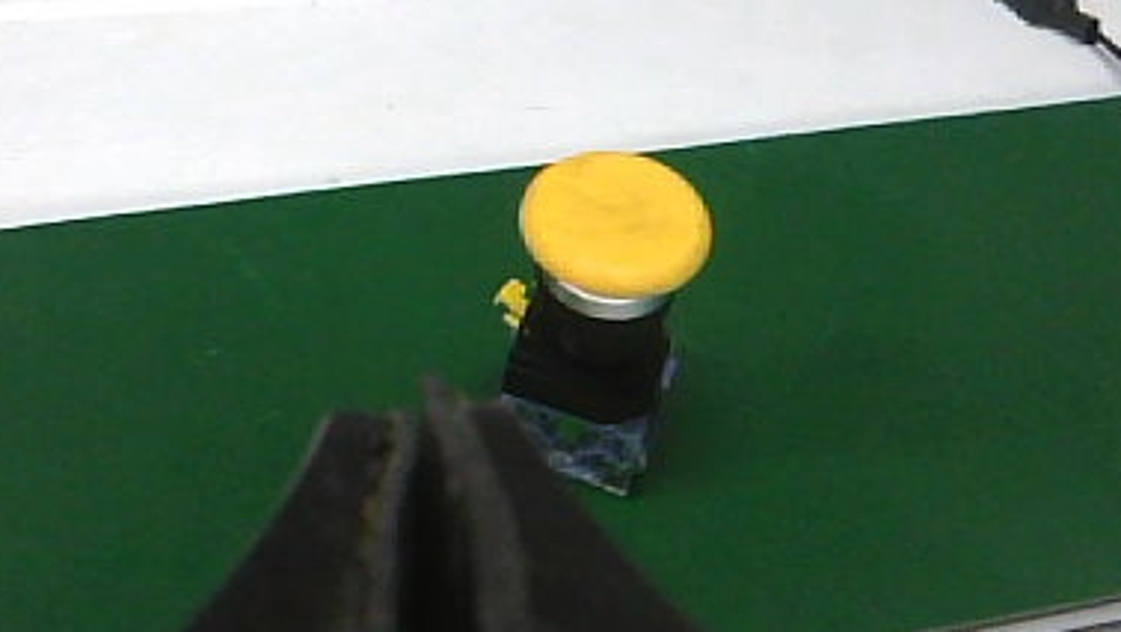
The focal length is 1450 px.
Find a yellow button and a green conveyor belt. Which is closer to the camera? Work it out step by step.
Yellow button: at (615, 221), depth ~ 28.2 cm
Green conveyor belt: at (1021, 360), depth ~ 36.1 cm
Comparison: 28.2 < 36.1
Closer to the camera: yellow button
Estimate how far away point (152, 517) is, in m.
0.32
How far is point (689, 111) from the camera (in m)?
0.52
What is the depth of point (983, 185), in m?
0.41
